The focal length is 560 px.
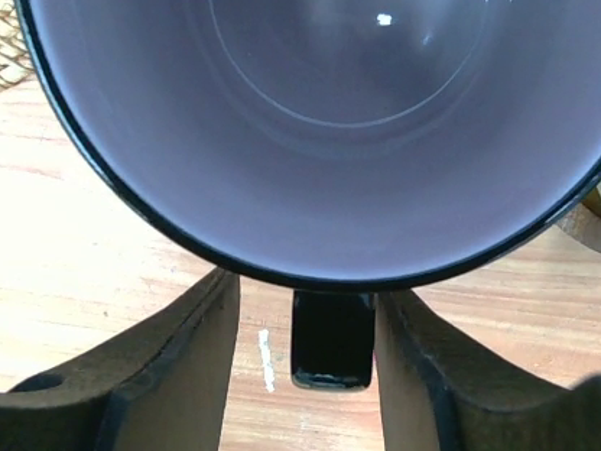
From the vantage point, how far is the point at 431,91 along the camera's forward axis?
0.144 m

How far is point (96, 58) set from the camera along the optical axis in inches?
3.32

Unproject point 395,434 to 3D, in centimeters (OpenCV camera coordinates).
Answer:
(1.7, 3.8, 10.3)

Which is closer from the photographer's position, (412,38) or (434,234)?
(434,234)

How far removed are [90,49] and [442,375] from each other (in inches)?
2.73

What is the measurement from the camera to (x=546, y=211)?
80 mm

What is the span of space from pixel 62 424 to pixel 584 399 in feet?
0.147

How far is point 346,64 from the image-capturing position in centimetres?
14.7

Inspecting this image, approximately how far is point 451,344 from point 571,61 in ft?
0.166

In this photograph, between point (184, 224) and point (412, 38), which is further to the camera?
point (412, 38)

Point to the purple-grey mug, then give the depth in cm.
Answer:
(347, 38), 14.6 cm

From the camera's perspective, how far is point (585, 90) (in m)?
0.083

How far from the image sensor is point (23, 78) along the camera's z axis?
16.9cm

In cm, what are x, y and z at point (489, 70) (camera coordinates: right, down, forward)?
(4.3, -3.5, 12.4)

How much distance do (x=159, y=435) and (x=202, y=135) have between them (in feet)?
0.164

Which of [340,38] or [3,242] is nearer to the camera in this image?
[340,38]

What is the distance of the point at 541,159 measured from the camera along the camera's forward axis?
85mm

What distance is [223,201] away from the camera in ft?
0.299
